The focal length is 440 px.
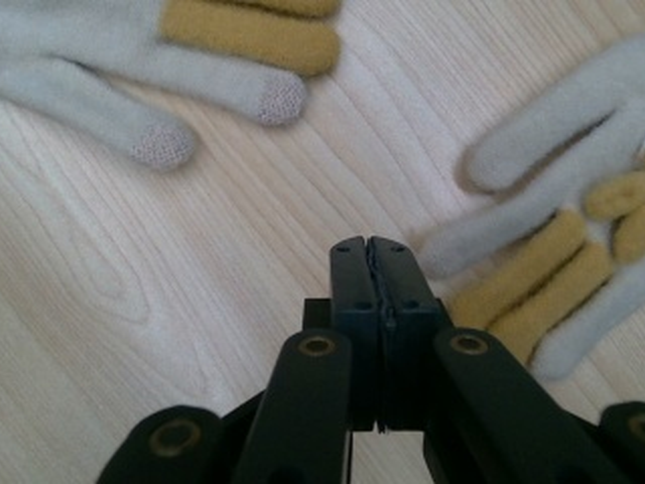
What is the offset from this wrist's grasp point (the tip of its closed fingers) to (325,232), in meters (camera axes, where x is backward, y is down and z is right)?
(-0.061, -0.012, -0.009)

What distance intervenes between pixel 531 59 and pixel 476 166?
0.170 feet

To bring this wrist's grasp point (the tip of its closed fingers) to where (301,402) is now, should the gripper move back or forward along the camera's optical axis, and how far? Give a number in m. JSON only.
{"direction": "back", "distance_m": 0.053}

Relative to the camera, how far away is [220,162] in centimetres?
17.1

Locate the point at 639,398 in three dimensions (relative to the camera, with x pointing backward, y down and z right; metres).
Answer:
(-0.180, 0.066, 0.133)

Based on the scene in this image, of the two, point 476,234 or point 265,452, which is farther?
point 476,234

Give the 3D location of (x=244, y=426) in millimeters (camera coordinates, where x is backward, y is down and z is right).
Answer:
(-65, 27, -11)

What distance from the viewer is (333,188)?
0.173 metres

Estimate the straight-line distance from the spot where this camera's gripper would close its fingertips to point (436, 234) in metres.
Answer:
0.073

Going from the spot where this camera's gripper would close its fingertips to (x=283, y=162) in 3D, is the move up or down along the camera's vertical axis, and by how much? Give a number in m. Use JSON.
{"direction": "up", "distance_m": 0.040}

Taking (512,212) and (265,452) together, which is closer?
(265,452)

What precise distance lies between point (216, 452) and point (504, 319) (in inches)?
5.61

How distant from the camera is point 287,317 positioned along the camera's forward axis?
0.561ft

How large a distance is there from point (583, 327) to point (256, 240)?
138 mm

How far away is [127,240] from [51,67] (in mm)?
69

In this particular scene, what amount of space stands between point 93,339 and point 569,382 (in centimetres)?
19.0

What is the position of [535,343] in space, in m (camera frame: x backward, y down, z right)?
(-0.172, 0.040, 0.085)

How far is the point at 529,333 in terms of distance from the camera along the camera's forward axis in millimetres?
168

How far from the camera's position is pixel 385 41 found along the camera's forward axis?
0.576 feet

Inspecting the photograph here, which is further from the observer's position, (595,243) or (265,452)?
(595,243)

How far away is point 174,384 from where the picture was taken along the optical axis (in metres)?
0.167

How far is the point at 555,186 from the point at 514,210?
20 mm

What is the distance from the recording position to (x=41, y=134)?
0.541 ft

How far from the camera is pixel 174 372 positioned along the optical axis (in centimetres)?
16.7

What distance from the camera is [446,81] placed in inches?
6.95
